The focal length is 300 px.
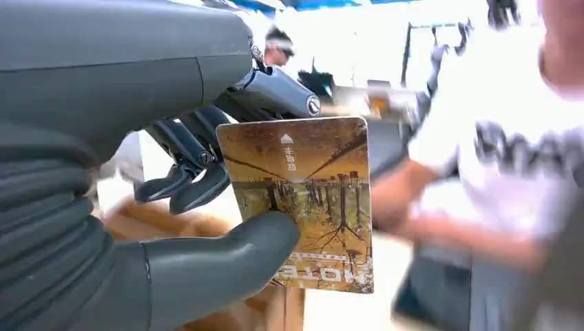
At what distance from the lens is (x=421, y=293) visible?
13.55 inches

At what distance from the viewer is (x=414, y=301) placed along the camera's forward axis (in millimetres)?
333
